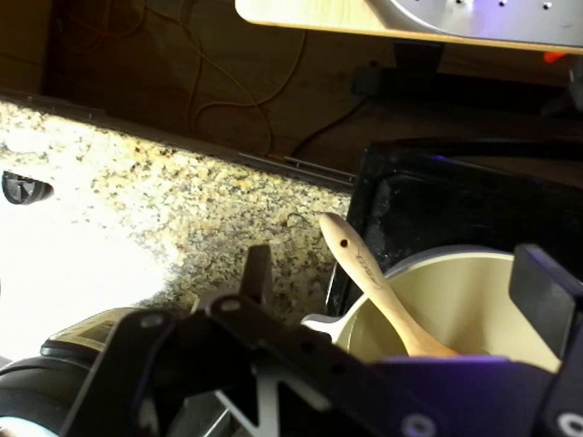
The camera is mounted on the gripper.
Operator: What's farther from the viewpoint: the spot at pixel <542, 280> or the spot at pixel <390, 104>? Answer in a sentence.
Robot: Of the two, the spot at pixel <542, 280> and the spot at pixel <390, 104>, the farther is the spot at pixel <390, 104>.
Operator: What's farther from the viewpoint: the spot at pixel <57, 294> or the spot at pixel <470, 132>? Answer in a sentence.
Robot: Of the two, the spot at pixel <57, 294> and the spot at pixel <470, 132>, the farther is the spot at pixel <470, 132>.
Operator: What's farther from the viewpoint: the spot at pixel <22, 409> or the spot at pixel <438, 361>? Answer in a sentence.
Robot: Of the two, the spot at pixel <22, 409> and the spot at pixel <438, 361>, the farther is the spot at pixel <22, 409>.
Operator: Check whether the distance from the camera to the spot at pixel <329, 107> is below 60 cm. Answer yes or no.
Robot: No.
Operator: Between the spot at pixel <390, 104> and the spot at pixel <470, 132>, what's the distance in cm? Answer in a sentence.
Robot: Going straight from the spot at pixel <390, 104> to the spot at pixel <470, 132> covers 24 cm.
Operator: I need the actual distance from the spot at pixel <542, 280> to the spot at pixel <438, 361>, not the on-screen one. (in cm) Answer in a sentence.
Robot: A straight line from the spot at pixel <542, 280> to the spot at pixel <438, 361> would be 6 cm long.
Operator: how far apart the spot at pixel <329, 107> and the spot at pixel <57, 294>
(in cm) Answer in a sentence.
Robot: The 3D distance between the spot at pixel <329, 107> and the spot at pixel <57, 294> comes to 95 cm.
